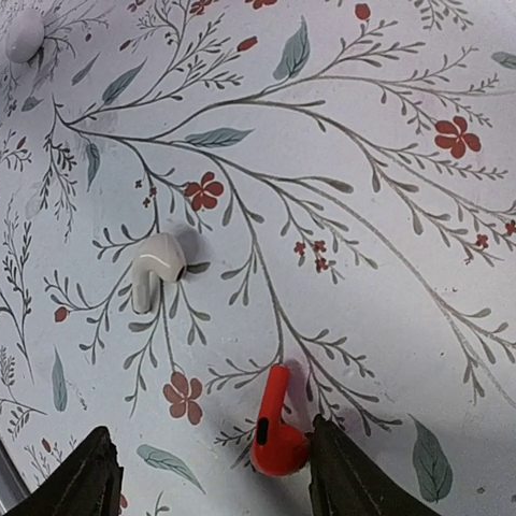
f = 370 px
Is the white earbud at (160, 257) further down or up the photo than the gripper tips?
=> up
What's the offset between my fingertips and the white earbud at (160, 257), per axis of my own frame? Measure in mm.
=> 17 to the left, 35 up, 48 forward
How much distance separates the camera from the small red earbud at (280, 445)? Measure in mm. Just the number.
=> 90
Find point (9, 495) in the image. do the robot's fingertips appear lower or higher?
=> higher
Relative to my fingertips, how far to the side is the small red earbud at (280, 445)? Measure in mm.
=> 18 to the right
